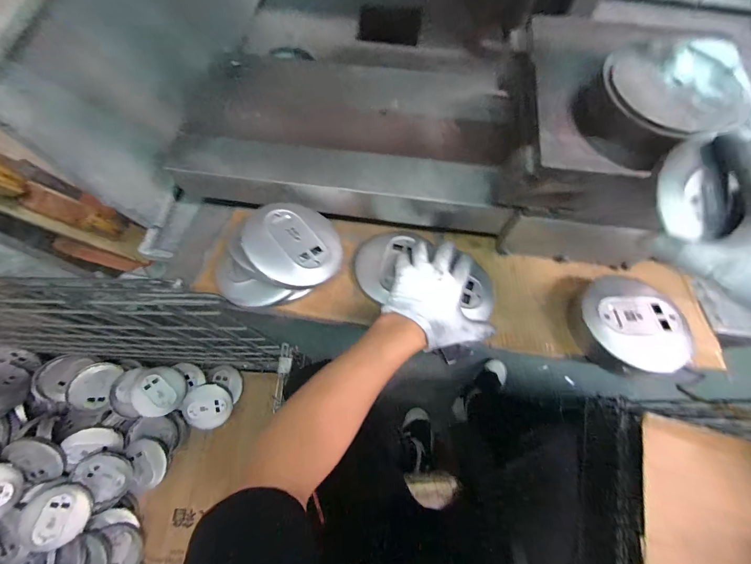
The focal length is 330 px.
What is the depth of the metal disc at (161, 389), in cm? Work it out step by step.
Opposite edges: (130, 392), (186, 391)
True span: about 16.1 cm
Span in pixels = sqrt((186 - 130)^2 + (392 - 391)^2) = 56 px
Depth = focal length * true span / span in pixels = 330 * 16.1 / 56 = 94.9 cm
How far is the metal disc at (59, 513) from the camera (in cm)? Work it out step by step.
Opposite edges: (19, 517), (89, 517)
True span: about 17.0 cm
Span in pixels = 89 - 19 = 70 px
Depth = focal length * true span / span in pixels = 330 * 17.0 / 70 = 80.1 cm
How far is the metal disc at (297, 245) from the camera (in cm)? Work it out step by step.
Opposite edges: (239, 245), (341, 245)
True span: about 14.0 cm
Span in pixels = 341 - 239 = 102 px
Depth = focal length * true span / span in pixels = 330 * 14.0 / 102 = 45.3 cm
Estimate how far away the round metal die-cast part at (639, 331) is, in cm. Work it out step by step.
Opposite edges: (571, 324), (688, 324)
True span: about 16.0 cm
Span in pixels = 688 - 571 = 117 px
Depth = focal length * true span / span in pixels = 330 * 16.0 / 117 = 45.1 cm
